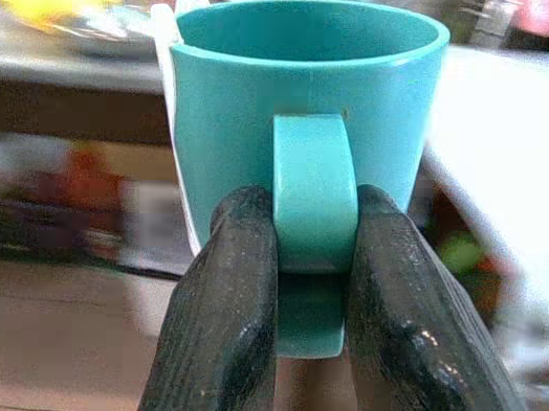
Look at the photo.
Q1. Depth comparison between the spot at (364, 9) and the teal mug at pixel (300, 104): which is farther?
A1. The spot at (364, 9).

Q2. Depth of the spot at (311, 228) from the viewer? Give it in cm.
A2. 7.4 cm.

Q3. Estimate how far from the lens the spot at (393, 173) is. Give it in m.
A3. 0.111 m.

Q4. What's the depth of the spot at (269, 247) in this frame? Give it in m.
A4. 0.070 m.

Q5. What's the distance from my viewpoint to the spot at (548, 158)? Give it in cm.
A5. 39.4 cm.

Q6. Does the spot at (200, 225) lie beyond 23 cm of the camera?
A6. No.

